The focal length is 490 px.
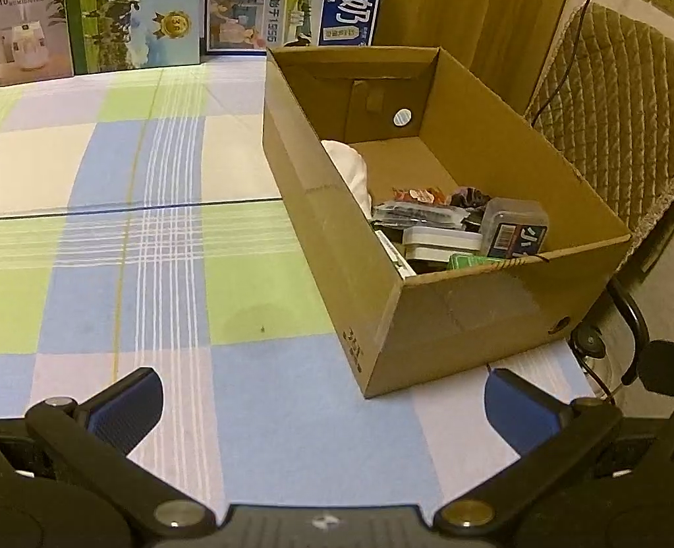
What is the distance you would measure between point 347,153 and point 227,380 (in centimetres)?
24.7

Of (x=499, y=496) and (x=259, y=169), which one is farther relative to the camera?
(x=259, y=169)

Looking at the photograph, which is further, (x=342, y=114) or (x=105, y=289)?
(x=342, y=114)

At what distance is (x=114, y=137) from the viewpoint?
542 mm

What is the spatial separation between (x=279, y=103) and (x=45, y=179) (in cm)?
28.1

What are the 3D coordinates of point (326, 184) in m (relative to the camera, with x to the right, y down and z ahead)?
(-0.008, -0.064, 0.353)

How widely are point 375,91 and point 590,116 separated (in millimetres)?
518

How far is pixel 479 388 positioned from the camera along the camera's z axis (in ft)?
1.25

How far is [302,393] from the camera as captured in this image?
35.9 cm

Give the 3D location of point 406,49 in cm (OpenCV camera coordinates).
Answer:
(8.0, -25.4, 51.6)

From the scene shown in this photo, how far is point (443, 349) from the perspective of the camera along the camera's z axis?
34.1 centimetres

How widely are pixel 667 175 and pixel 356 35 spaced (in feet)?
1.84

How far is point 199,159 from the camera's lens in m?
0.53

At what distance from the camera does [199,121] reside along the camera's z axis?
587 millimetres

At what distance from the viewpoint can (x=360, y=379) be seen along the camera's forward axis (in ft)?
1.18

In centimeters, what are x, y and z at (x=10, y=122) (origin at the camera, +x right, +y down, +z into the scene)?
(-44.2, -20.1, 53.9)

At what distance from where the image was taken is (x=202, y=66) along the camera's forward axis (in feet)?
2.27

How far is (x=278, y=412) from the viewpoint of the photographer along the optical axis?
344mm

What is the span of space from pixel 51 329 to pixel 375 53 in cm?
43.0

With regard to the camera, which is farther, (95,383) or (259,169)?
(259,169)

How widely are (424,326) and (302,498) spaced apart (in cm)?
14.0

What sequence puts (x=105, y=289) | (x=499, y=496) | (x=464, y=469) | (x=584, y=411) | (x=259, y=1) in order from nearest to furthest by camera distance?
(x=499, y=496)
(x=584, y=411)
(x=464, y=469)
(x=105, y=289)
(x=259, y=1)

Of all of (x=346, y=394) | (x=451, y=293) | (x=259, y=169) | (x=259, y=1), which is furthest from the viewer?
(x=259, y=1)
